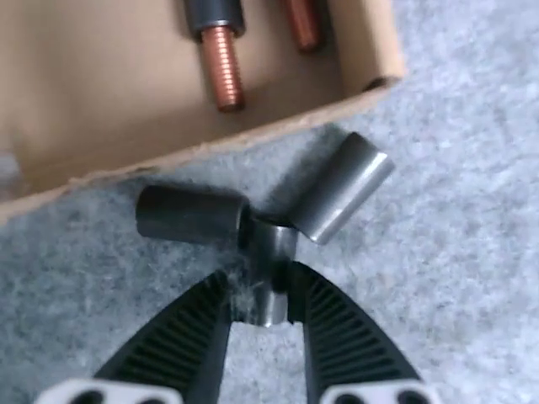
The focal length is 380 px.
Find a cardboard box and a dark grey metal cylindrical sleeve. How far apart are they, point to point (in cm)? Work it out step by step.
Cardboard box: pixel (105, 96), depth ≈ 13.0 cm
Dark grey metal cylindrical sleeve: pixel (358, 167), depth ≈ 11.1 cm
Gap in the image plane ≈ 8.6 cm
Depth gap = 13.0 - 11.1 = 1.9 cm
Total distance = sqrt(gap in the image plane^2 + depth gap^2) = sqrt(8.6^2 + 1.9^2) = 8.8 cm
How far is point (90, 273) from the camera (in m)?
0.141
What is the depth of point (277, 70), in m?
0.121
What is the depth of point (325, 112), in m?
0.078
